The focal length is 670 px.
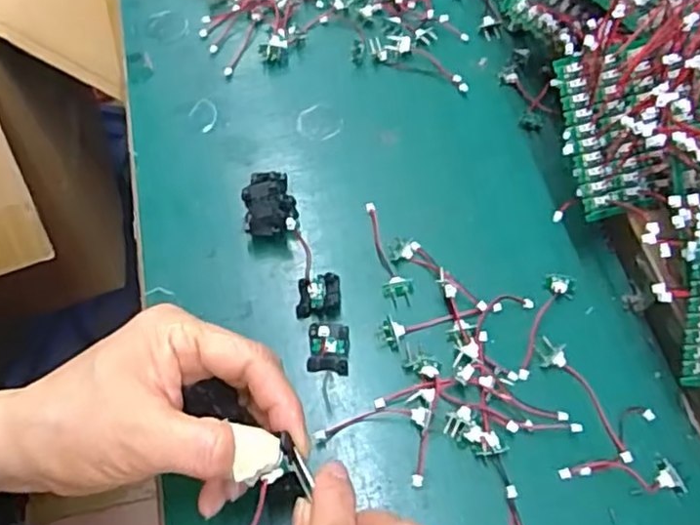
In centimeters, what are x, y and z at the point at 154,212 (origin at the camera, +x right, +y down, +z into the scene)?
(-11.7, -3.0, 39.3)

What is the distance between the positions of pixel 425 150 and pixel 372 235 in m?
0.07

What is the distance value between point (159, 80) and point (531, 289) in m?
0.27

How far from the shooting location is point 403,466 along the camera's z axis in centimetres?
31.6

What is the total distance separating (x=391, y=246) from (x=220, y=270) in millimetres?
95

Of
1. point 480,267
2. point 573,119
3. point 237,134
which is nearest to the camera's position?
point 573,119

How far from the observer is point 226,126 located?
1.361 feet

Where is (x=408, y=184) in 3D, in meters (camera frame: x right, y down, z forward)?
(0.035, -0.046, 0.397)

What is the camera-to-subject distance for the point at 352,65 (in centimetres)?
43.6

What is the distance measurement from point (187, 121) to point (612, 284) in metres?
0.27

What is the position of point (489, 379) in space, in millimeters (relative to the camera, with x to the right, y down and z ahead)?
(68, 57, 327)

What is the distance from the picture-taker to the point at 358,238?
1.237 ft

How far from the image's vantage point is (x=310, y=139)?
411 mm

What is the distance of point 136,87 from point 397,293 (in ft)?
0.74

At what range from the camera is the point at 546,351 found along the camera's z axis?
339 mm

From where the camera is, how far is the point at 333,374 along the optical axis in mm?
340

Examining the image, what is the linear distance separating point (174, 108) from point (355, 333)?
19.3cm

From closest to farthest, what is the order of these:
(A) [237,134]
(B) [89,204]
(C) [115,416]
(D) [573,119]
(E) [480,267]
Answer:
(C) [115,416] → (D) [573,119] → (E) [480,267] → (A) [237,134] → (B) [89,204]

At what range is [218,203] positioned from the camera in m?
0.39

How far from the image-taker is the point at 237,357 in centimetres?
26.0

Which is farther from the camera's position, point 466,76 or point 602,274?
point 466,76

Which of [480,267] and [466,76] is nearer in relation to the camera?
[480,267]
